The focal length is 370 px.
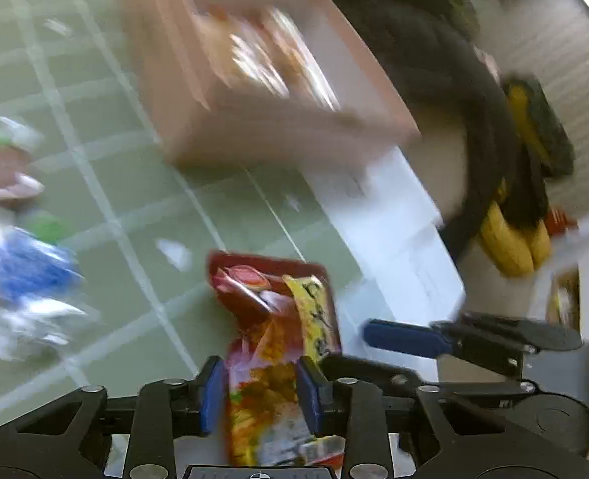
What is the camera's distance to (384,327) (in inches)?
8.98

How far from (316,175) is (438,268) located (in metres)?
0.159

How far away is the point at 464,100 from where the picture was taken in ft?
1.925

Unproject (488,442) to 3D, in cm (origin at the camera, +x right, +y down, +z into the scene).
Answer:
(4.3, 4.1, 6.3)

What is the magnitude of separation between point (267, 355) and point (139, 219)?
3.62 inches

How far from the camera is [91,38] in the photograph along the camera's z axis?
0.664ft

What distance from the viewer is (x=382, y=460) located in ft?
0.206

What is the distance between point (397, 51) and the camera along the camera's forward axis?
0.602 metres

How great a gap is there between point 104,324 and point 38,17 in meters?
0.222

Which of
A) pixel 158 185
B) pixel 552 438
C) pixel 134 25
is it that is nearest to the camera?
pixel 552 438

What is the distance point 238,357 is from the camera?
0.548ft

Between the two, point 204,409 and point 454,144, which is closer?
point 204,409

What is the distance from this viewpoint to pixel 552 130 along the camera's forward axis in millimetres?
1712

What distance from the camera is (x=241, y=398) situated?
0.520 ft

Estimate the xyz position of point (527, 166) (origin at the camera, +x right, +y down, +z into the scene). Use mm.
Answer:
(1251, -418, 1688)

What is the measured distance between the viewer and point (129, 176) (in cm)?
18.1

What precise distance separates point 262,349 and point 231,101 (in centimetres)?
11.8

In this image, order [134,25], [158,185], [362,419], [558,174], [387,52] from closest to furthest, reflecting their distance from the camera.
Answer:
[362,419] → [158,185] → [134,25] → [387,52] → [558,174]

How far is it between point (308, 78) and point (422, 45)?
1.444 feet

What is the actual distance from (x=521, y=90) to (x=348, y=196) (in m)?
1.973

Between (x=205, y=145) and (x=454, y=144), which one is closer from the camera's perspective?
(x=205, y=145)

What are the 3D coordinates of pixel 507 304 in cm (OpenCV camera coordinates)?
(161.0, 43.9, 243.8)

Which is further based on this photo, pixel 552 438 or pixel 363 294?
pixel 363 294
